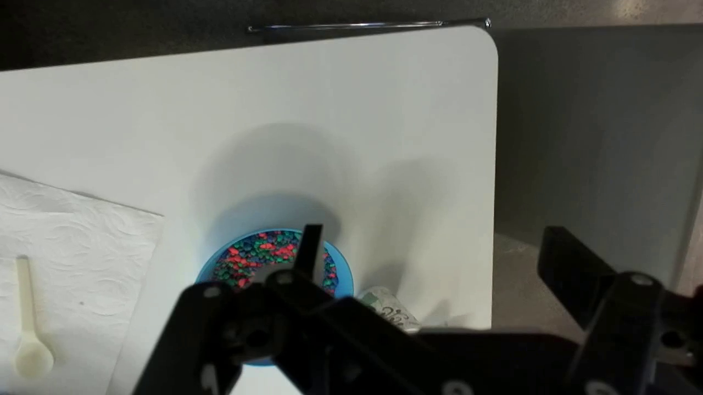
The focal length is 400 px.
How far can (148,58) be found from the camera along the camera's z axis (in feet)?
1.277

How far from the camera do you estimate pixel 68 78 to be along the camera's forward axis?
0.378 metres

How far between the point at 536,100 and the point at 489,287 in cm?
34.6

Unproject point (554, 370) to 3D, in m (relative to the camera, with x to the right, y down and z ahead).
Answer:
(0.042, 0.036, 0.084)

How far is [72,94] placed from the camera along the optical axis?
15.06 inches

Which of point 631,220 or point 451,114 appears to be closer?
point 451,114

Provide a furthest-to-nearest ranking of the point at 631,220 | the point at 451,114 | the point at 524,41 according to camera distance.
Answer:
the point at 524,41 > the point at 631,220 > the point at 451,114

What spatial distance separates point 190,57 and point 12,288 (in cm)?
30.6

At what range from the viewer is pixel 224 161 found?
442 millimetres

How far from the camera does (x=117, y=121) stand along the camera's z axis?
400 millimetres

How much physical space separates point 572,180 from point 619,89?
0.164m

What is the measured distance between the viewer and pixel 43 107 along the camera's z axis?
37.9 cm

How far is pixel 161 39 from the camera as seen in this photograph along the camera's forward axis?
105.6 cm

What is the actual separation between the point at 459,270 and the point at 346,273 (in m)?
0.209

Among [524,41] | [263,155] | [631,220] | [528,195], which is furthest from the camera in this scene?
[528,195]

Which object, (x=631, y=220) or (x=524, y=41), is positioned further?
(x=524, y=41)

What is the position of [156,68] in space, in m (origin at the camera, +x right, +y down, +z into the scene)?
(-0.194, -0.128, 0.395)

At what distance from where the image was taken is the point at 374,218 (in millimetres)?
521

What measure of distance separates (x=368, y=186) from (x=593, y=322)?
415mm

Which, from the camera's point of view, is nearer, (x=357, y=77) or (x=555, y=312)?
(x=357, y=77)

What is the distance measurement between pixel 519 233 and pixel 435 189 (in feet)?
1.239

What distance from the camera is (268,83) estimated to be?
1.407 ft

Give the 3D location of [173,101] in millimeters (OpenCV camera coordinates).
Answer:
(-184, -98, 409)
